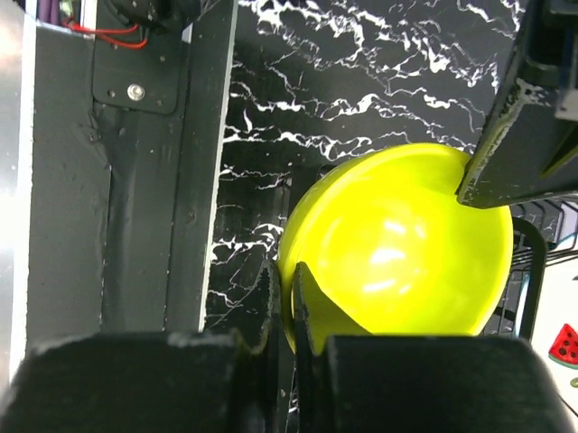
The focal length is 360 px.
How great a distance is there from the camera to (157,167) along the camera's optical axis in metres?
0.341

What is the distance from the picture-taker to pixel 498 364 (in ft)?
0.104

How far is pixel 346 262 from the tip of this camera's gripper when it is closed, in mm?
44

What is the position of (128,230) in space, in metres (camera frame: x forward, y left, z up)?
(0.336, 0.157, -0.010)

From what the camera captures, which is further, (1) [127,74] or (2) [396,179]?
(1) [127,74]

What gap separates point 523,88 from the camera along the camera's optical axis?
0.268 ft

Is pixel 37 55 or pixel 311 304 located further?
pixel 37 55

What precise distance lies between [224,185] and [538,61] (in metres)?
0.325

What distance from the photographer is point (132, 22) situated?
0.297 metres

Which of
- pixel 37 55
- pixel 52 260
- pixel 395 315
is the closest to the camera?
pixel 395 315

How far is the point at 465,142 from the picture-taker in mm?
540

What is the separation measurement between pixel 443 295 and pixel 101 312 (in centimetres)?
30.8

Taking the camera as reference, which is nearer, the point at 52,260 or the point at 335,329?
the point at 335,329

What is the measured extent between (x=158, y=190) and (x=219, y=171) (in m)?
0.065

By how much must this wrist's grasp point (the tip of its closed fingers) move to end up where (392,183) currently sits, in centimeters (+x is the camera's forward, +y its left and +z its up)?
(1.7, -4.9, 3.7)

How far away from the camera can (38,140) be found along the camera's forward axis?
0.956 feet

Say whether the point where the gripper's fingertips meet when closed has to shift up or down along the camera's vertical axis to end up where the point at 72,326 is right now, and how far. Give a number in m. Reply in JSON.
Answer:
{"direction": "down", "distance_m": 0.079}

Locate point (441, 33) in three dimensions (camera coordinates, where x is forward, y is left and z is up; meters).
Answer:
(0.483, -0.205, 0.258)

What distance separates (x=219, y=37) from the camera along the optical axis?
350 mm

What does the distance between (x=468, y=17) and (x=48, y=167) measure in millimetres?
561

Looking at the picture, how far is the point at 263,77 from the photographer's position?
1.238ft

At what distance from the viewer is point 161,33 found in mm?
313

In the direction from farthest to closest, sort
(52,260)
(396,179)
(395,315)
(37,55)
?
(52,260) → (37,55) → (395,315) → (396,179)

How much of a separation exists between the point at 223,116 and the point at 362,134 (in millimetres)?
181

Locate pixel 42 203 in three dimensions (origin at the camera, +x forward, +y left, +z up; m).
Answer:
(0.300, 0.214, 0.015)

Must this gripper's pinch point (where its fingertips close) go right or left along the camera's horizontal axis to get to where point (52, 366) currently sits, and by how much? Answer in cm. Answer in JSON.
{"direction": "left", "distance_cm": 2.0}

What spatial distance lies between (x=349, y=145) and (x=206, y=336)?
0.430 metres
